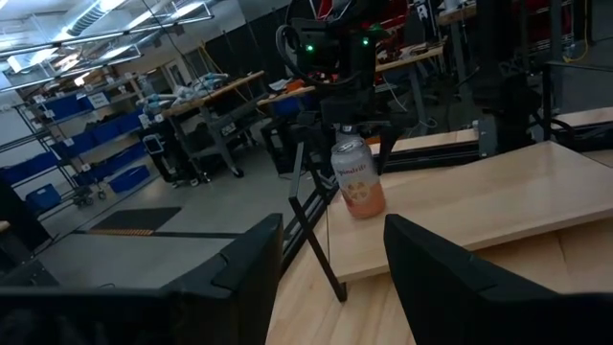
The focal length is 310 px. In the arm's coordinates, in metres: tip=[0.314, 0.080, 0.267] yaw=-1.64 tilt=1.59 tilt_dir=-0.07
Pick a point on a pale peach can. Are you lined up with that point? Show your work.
Pale peach can: pixel (356, 175)
Where the gripper would land if lowered vertically: below the image
Gap right in the image: about 0.026 m
Gap up in the image: about 0.349 m
Image right, in the arm's axes = (cos(yaw), sin(yaw)) = (cos(-1.64), sin(-1.64)) = (-0.069, -0.998)
Image up, in the arm's axes = (-sin(yaw), cos(yaw)) = (0.998, -0.069)
Move = gap right * image right + gap up * image up = 0.026 * (-0.069, -0.998) + 0.349 * (0.998, -0.069) = (0.347, -0.050) m
New position = tip + move = (0.314, 0.080) + (0.347, -0.050) = (0.661, 0.030) m
Length of the move = sqrt(0.347^2 + (-0.050)^2) = 0.351 m
Lined up (within 0.02 m)? 0.351 >= 0.02, so no
